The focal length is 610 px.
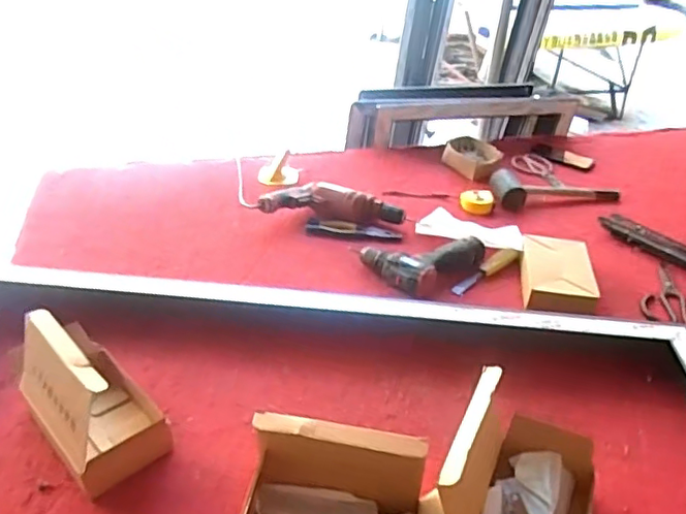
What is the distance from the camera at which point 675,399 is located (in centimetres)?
86.2

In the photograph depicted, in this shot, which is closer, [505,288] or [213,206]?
[505,288]

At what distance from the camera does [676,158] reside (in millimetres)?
1637

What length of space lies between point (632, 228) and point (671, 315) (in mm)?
268

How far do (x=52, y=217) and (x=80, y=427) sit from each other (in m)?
0.656

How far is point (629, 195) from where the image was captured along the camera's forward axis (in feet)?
4.778

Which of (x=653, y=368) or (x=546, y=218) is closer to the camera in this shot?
(x=653, y=368)

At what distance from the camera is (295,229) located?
1.215 metres

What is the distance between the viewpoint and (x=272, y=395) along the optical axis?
870mm

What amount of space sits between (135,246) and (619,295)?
0.897 m

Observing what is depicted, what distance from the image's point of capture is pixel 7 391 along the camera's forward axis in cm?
81.6

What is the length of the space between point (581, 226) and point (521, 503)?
74.9cm

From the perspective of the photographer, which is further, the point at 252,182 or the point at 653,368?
the point at 252,182

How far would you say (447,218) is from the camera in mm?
1213

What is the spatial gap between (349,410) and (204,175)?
76.0 centimetres

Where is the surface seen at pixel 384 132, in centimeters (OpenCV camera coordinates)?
(10.9, -32.5, 159.4)

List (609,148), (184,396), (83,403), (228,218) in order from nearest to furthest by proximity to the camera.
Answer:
(83,403) < (184,396) < (228,218) < (609,148)

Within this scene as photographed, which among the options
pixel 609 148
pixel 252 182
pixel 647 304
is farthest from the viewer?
pixel 609 148

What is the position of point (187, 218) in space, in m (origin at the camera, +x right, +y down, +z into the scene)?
(-0.317, -0.079, 1.246)

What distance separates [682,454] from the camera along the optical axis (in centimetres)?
80.2

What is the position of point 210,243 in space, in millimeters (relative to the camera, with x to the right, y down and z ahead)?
(-255, -27, 1175)

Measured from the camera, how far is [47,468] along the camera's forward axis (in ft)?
2.425

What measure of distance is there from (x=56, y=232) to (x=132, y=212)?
0.159m
